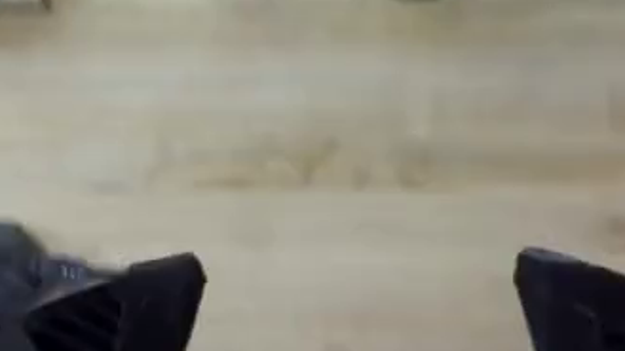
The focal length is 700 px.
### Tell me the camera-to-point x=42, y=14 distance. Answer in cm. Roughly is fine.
62

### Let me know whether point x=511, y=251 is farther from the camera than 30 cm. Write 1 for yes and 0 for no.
1

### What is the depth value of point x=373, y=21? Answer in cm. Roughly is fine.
56

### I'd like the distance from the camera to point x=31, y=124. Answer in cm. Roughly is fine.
56

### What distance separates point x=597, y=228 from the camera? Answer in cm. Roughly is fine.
45

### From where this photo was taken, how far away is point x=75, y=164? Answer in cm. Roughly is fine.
54

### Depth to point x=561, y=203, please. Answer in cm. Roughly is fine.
46

